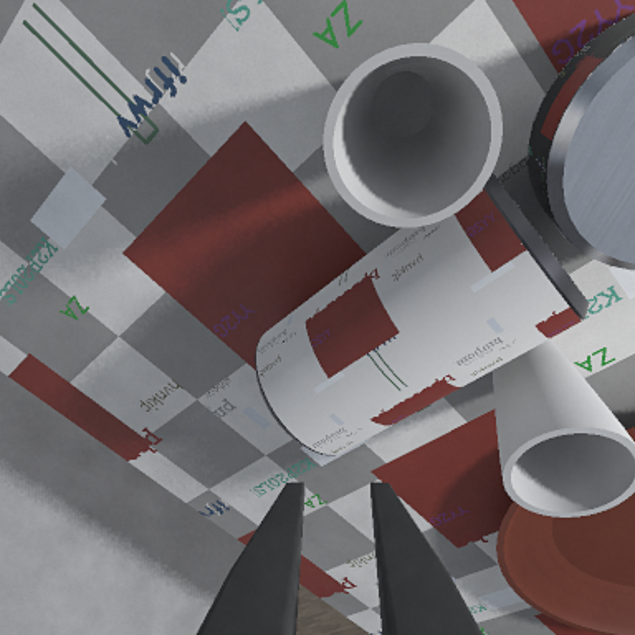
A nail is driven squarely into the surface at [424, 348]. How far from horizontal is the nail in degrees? approximately 81°
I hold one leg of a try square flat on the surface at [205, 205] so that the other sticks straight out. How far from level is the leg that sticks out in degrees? approximately 90°
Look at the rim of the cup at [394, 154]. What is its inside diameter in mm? approximately 40 mm
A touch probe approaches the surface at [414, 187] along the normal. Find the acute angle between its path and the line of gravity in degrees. approximately 84°
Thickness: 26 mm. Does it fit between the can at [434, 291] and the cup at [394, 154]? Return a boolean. false
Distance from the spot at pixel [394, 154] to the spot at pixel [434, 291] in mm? approximately 55 mm
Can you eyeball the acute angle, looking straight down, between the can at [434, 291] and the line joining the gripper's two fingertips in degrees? approximately 41°
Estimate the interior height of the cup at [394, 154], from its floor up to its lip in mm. approximately 69 mm
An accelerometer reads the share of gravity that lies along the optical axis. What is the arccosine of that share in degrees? approximately 33°
